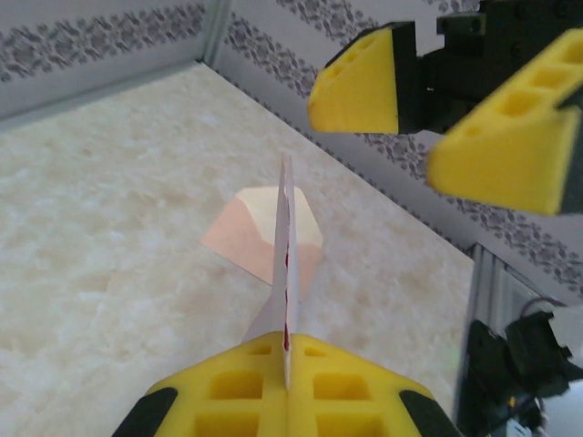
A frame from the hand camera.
what's the real distance pixel <168, 401> to pixel <43, 191> About 18.9 inches.
How far back from the lens is pixel <36, 362>? About 13.1 inches.
Is pixel <179, 59> less than 10 inches out from the lens? No.
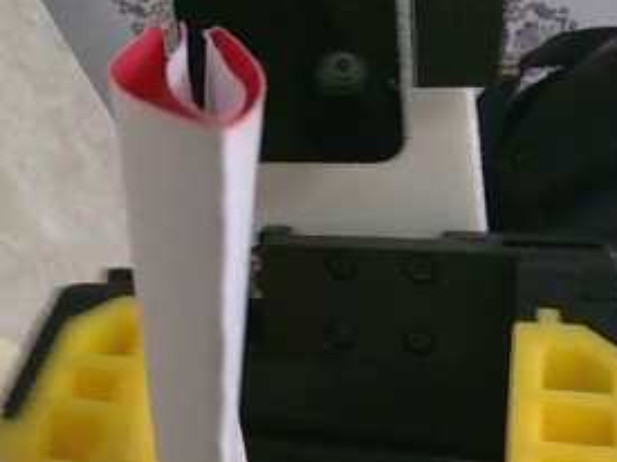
what's the real distance pixel <393, 407> to pixel <582, 207> About 3.4 inches.
How far back from the lens is pixel <582, 207>? About 9.5 inches.
Is pixel <555, 1> less than 55 inches out from the lens? Yes.
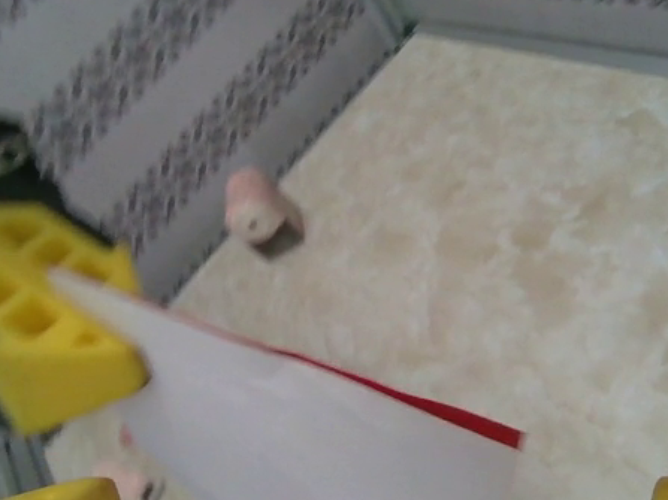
what's the real distance pixel <280, 147> to pixel <168, 445> About 27.1 inches.
How far back from the lens is pixel <637, 227>? About 18.0 inches.
Is pixel <320, 242> less than 46 inches out from the lens? Yes.
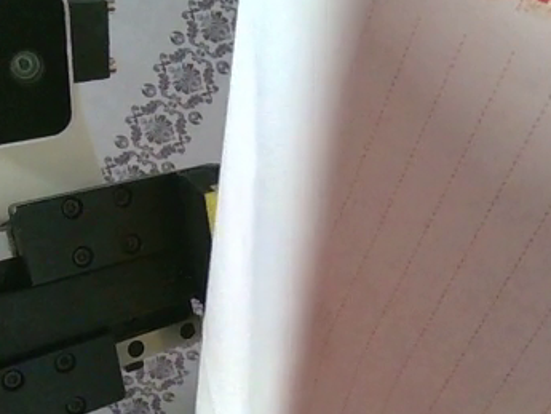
what's the real distance pixel <187, 226> to pixel <502, 277> About 3.8 inches.
How far back from the lens is pixel <107, 307>? About 7.7 inches.
Is pixel <502, 277> less than 3 inches out from the lens? No.
